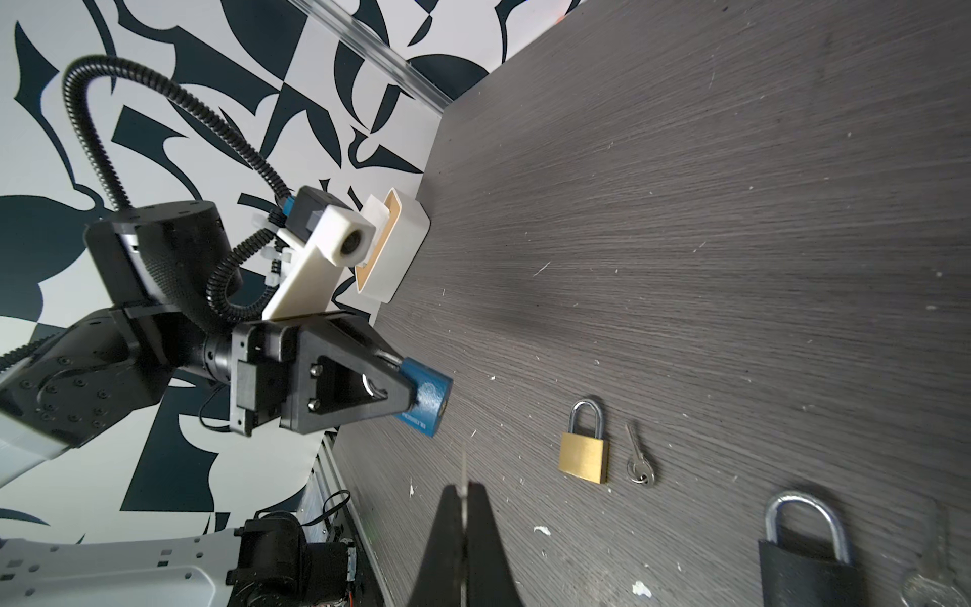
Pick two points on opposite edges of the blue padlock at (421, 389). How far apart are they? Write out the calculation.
Actual size ≈ 3.7 cm
Endpoints: (409, 424), (429, 367)
Size in the image = √((429 − 409)² + (424 − 367)²) = 60 px
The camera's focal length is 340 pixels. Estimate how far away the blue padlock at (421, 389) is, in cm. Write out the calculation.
Distance = focal length × actual size ÷ size in the image = 340 × 3.7 ÷ 60 = 21.0 cm
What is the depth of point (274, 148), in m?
0.636
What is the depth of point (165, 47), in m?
0.542
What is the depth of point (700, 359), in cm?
20.8
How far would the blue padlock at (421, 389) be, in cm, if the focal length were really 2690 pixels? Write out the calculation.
Distance = focal length × actual size ÷ size in the image = 2690 × 3.7 ÷ 60 = 165.9 cm
